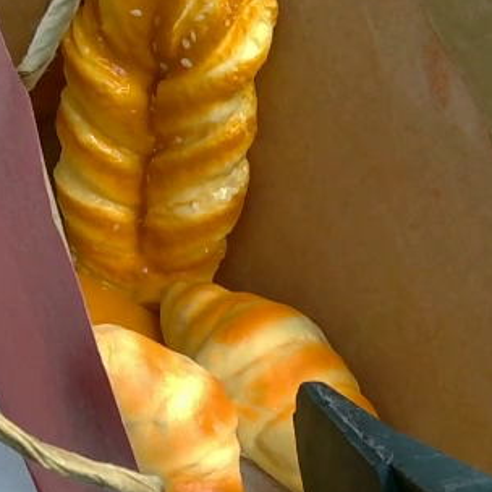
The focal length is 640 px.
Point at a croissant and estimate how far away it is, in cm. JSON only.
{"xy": [167, 38], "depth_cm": 25.4}
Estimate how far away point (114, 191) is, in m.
0.311
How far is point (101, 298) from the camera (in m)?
0.342
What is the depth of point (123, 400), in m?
0.222
